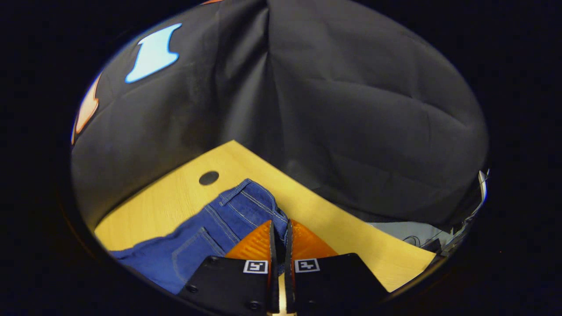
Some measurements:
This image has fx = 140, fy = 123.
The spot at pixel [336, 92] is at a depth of 41.6 centimeters.
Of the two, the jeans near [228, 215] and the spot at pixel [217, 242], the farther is the jeans near [228, 215].
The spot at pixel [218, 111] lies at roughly 42.3 centimeters from the camera.
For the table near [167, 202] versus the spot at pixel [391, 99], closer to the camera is the table near [167, 202].
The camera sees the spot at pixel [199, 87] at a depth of 31.8 centimeters.
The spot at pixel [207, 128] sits 41.8 centimeters from the camera.
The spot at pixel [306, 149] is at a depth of 64.8 centimeters.
